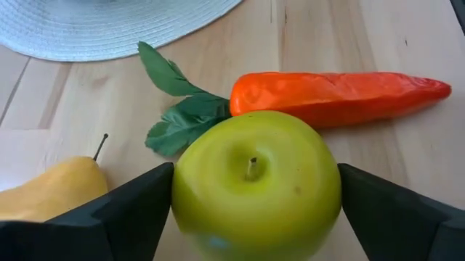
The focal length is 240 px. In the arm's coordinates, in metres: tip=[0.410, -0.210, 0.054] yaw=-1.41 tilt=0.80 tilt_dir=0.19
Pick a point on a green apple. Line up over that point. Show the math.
Green apple: pixel (253, 180)
Spot straight below the gripper: (256, 173)
Gap right in the picture ≈ -0.002 m
Gap up in the picture ≈ -0.008 m
Picture right, in the arm's axes = (cos(yaw), sin(yaw)) = (cos(-1.41), sin(-1.41)) = (0.160, -0.987)
Picture up, in the arm's axes = (-sin(yaw), cos(yaw)) = (0.987, 0.160)
Move = gap right × picture right + gap up × picture up = -0.002 × (0.160, -0.987) + (-0.008) × (0.987, 0.160) = (-0.008, 0.001) m
Target = tip + move = (0.410, -0.210) + (-0.008, 0.001) = (0.402, -0.209) m
Length of the move = √((-0.008)² + 0.001²) = 0.008 m
Lined up to begin with (within 0.02 m)? 0.008 < 0.02, so yes
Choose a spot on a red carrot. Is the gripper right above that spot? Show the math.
Red carrot: pixel (334, 98)
Spot straight below the gripper: (256, 173)
Gap right in the picture ≈ 0.052 m
Gap up in the picture ≈ 0.054 m
Picture right, in the arm's axes = (cos(yaw), sin(yaw)) = (cos(-1.41), sin(-1.41)) = (0.160, -0.987)
Picture up, in the arm's axes = (-sin(yaw), cos(yaw)) = (0.987, 0.160)
Move = gap right × picture right + gap up × picture up = 0.052 × (0.160, -0.987) + 0.054 × (0.987, 0.160) = (0.062, -0.043) m
Target = tip + move = (0.410, -0.210) + (0.062, -0.043) = (0.472, -0.253) m
Length of the move = √(0.062² + (-0.043)²) = 0.075 m
Lined up (within 0.02 m)? 0.075 ≥ 0.02, so no
